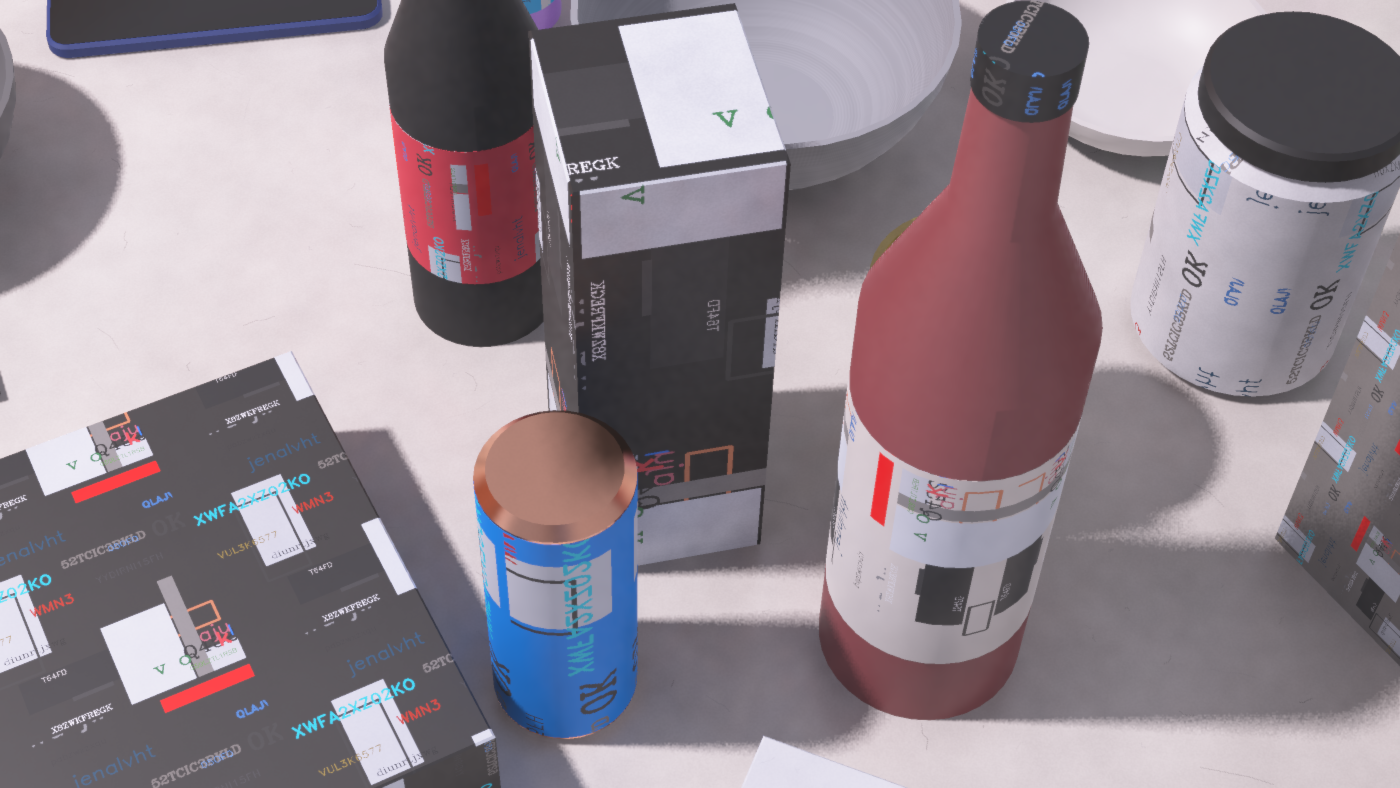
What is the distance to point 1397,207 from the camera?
3.154 feet

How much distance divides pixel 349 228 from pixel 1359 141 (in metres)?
0.421

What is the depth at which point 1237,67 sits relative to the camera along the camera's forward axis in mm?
809

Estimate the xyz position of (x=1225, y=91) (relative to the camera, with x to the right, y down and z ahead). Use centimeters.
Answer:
(19.4, -11.2, 80.1)

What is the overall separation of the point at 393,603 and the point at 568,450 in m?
0.103

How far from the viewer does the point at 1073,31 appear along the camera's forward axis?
58.4cm

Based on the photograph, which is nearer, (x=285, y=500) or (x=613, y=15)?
(x=285, y=500)

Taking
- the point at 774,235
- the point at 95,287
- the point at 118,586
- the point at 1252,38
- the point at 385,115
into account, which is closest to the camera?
the point at 774,235

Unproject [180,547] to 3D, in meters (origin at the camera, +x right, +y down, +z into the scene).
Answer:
(-0.185, 0.055, 0.771)

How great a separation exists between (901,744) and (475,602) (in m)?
0.169

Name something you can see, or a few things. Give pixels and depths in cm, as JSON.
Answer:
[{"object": "can", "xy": [559, 570], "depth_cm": 69.6}, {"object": "bottle", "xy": [965, 395], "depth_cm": 64.8}]

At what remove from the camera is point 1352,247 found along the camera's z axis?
822mm

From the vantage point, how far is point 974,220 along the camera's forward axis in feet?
2.036

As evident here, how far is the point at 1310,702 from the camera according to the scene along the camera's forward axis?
0.804 meters

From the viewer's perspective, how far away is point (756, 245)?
0.702 m

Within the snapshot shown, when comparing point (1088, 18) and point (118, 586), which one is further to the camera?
point (1088, 18)

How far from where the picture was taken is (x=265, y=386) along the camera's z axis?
0.817m

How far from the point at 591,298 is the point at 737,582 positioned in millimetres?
171
